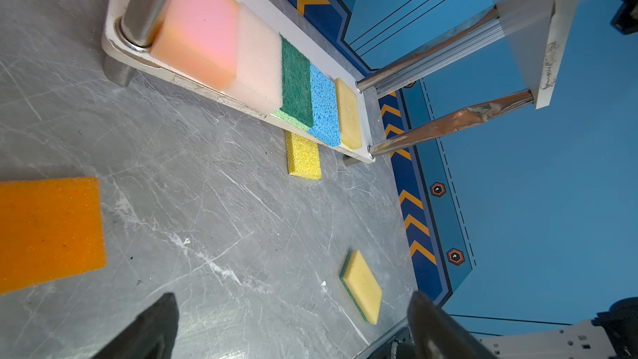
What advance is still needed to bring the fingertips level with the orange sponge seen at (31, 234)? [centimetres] 7.1
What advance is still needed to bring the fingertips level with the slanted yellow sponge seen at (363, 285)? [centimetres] 25.1
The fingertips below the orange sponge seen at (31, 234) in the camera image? yes
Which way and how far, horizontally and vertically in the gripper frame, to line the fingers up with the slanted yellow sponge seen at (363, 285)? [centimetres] right: 13.7, down: 30.0
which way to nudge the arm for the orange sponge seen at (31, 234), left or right left
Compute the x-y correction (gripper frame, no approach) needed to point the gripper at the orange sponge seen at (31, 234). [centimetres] left: 18.3, down: 2.4
